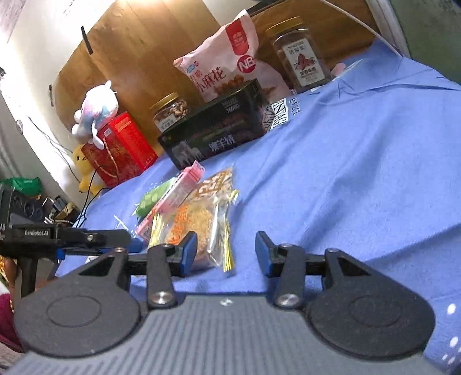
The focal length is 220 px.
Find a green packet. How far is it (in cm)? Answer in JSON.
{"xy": [146, 201], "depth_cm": 34.0}
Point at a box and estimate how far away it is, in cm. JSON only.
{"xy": [132, 155], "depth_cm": 61.6}
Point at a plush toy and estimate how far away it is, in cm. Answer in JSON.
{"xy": [100, 106], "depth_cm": 54.4}
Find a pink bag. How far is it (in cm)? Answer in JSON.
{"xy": [224, 61], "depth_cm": 45.0}
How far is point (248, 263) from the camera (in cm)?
15.5
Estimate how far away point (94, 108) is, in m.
0.53
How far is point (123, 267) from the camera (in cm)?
7.5
